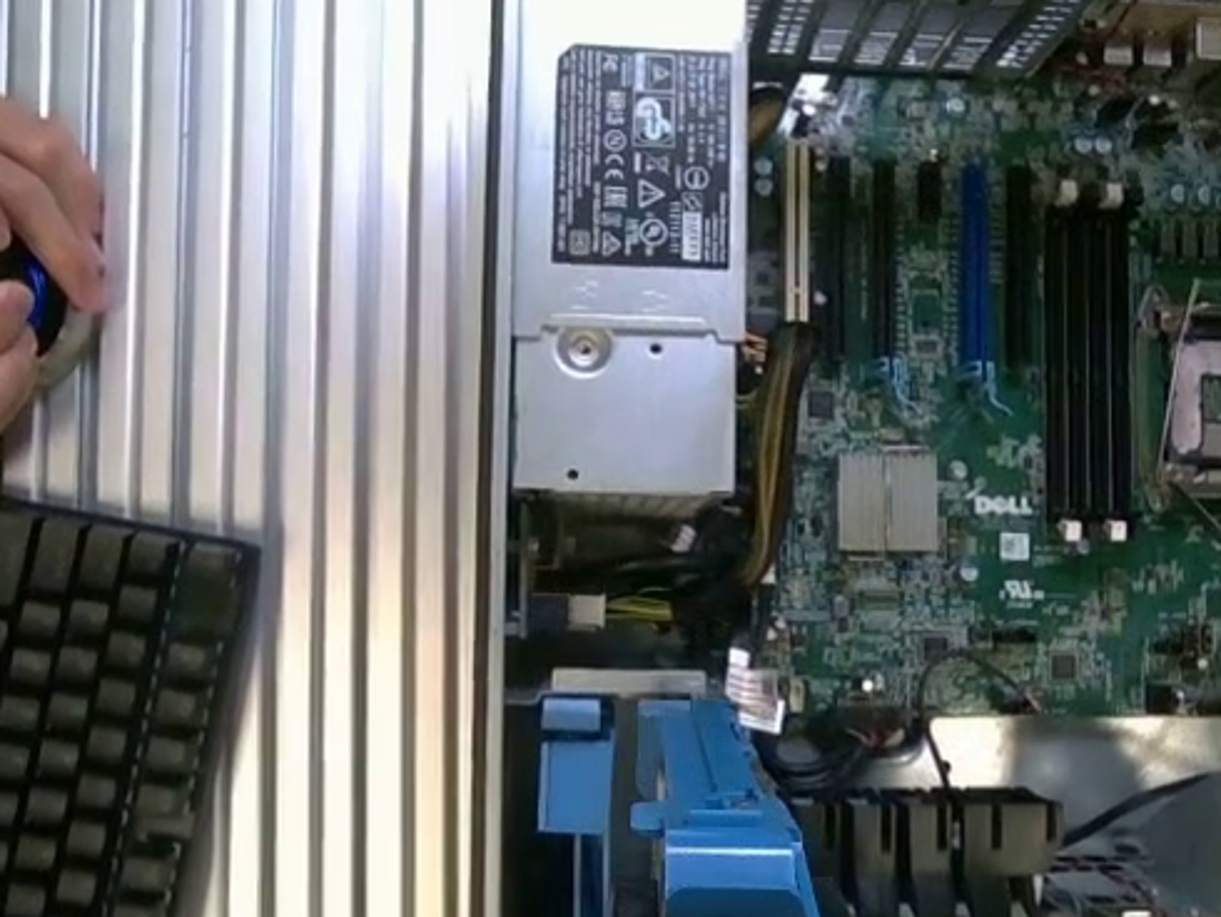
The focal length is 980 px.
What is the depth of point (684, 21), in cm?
28.1
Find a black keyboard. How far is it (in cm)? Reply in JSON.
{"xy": [66, 696], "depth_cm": 38.7}
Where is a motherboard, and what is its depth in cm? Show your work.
Position in the image: (1102, 459)
Edges: (1082, 73), (1082, 713)
Apparent size = 713 − 73 = 640 px
Real size ≈ 28.7 cm
Distance = focal length × real size / apparent size = 980 × 28.7 / 640 = 43.9 cm
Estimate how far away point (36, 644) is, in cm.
38.9
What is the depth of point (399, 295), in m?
0.44
